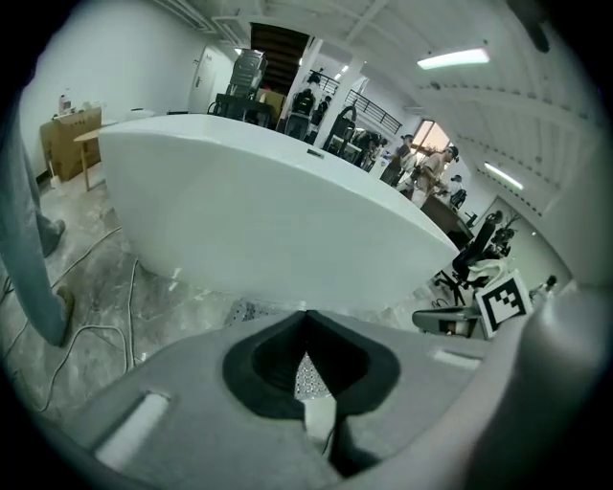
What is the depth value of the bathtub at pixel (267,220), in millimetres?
330 millimetres
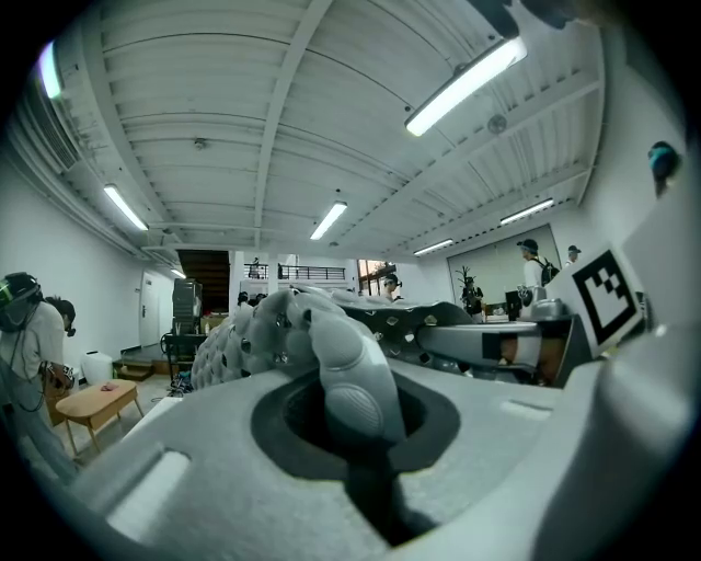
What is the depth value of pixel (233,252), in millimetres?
3339 millimetres
